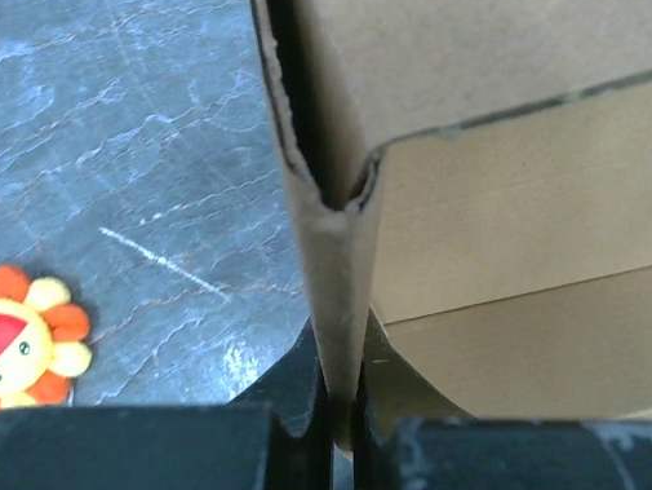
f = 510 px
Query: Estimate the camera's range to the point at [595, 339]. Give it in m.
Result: 0.204
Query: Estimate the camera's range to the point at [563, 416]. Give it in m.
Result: 0.201
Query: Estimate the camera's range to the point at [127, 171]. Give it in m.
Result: 0.234
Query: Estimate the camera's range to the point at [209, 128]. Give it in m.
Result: 0.235
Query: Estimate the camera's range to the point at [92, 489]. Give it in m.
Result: 0.032
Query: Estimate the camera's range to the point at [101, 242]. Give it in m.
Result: 0.230
